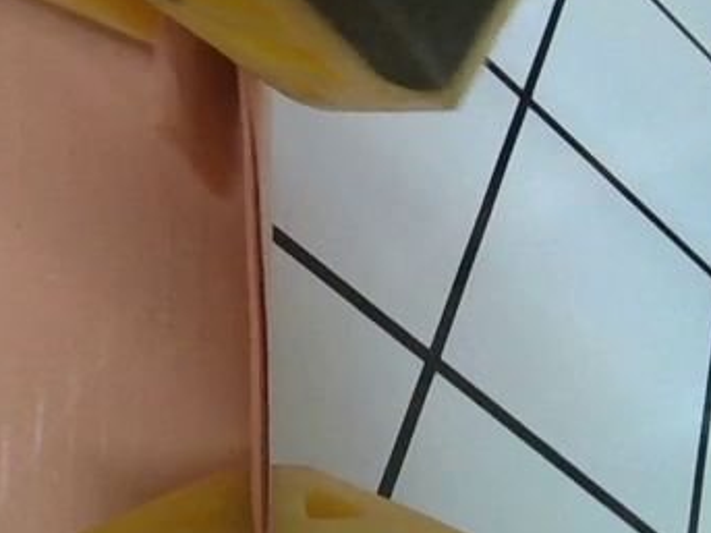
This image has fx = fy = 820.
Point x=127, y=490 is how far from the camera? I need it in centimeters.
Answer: 11.3 centimeters
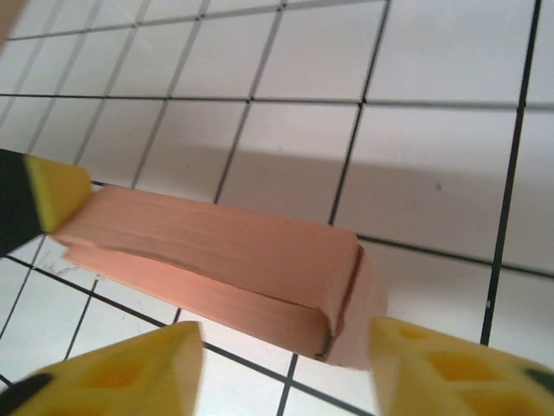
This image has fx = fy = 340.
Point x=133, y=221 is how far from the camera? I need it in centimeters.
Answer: 15.4 centimeters
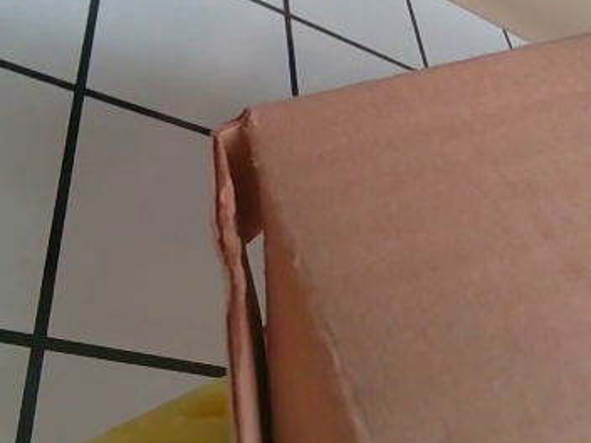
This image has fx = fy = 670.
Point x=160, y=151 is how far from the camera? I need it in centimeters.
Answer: 25.0 centimeters
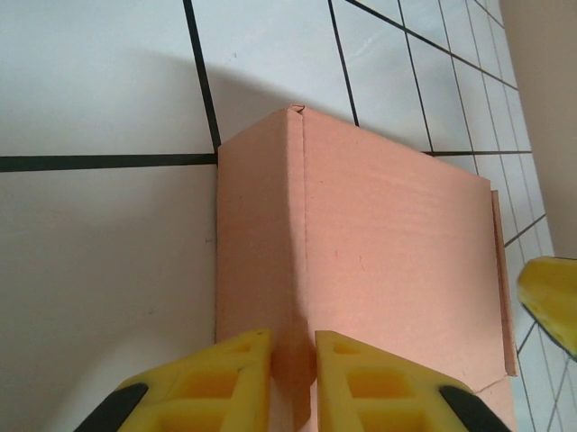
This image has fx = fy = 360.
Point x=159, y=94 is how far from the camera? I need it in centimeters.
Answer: 12.0 centimeters
